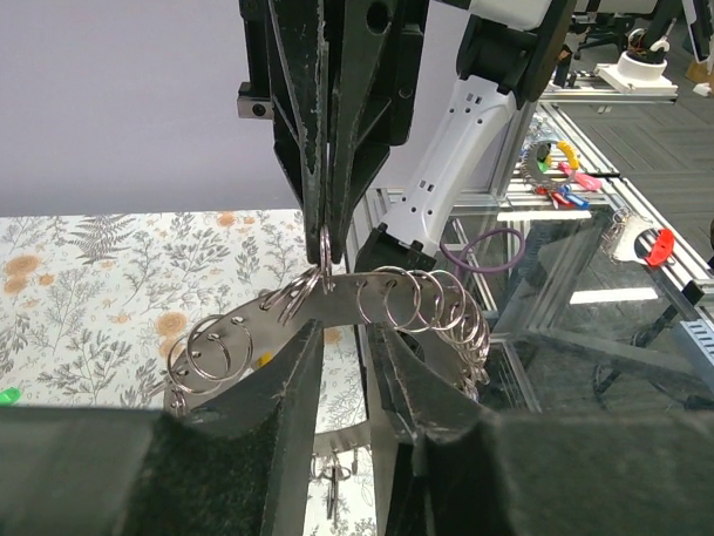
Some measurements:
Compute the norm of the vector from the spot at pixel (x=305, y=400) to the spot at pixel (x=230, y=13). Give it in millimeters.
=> 659 mm
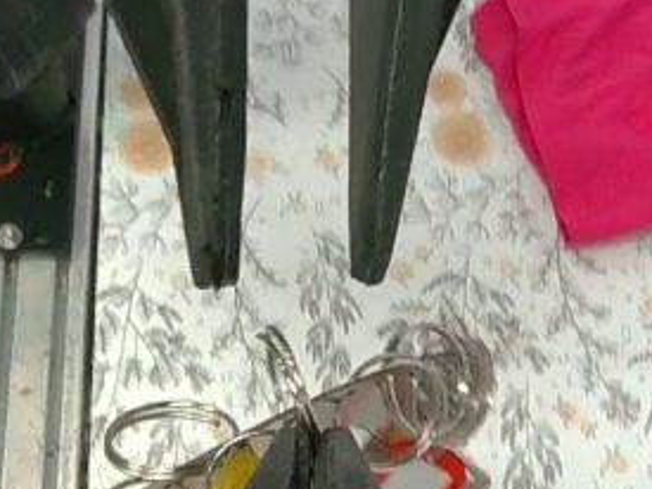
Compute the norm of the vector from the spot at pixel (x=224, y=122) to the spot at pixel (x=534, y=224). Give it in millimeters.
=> 482 mm
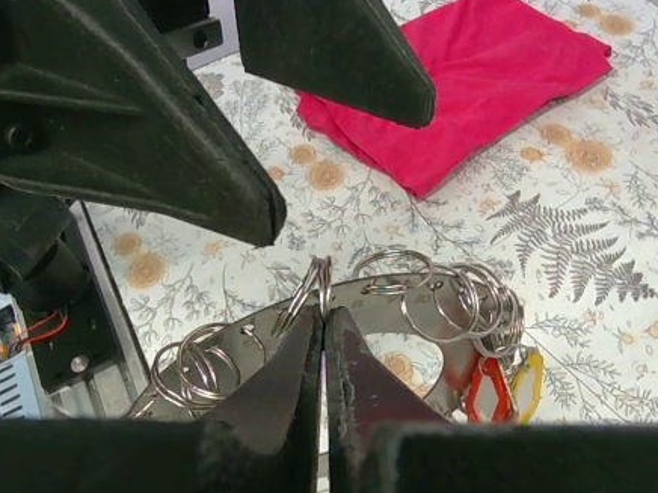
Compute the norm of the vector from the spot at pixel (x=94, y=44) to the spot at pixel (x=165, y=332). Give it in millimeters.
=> 438 mm
